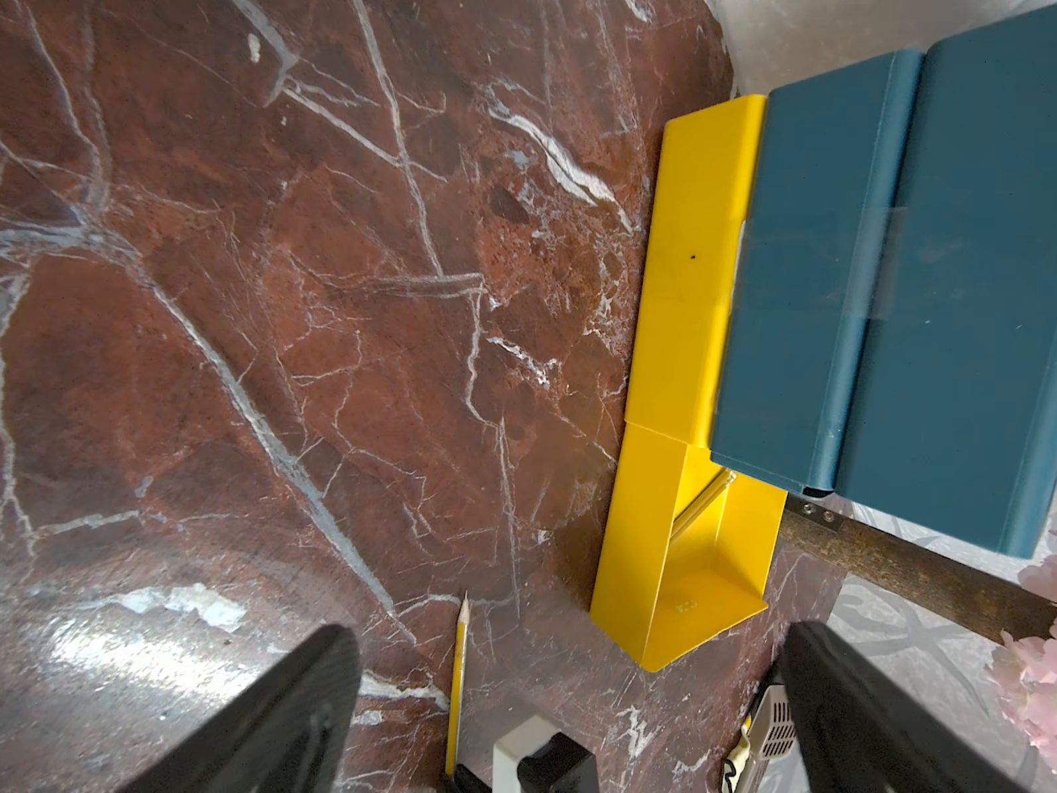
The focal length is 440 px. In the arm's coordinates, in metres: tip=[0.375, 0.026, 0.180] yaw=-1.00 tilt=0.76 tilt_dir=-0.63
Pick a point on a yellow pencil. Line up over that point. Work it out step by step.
Yellow pencil: pixel (464, 615)
Spot straight below the gripper: (342, 446)
Gap right in the picture ≈ 0.059 m
Gap up in the picture ≈ -0.120 m
Picture right, in the arm's axes = (cos(yaw), sin(yaw)) = (cos(-1.00), sin(-1.00)) = (0.540, -0.841)
Picture up, in the arm's axes = (-sin(yaw), cos(yaw)) = (0.841, 0.540)
Move = gap right × picture right + gap up × picture up = 0.059 × (0.540, -0.841) + (-0.120) × (0.841, 0.540) = (-0.069, -0.114) m
New position = tip + move = (0.375, 0.026) + (-0.069, -0.114) = (0.306, -0.088) m
Length of the move = √((-0.069)² + (-0.114)²) = 0.133 m
Already lined up (within 0.02 m)? 0.133 ≥ 0.02, so no
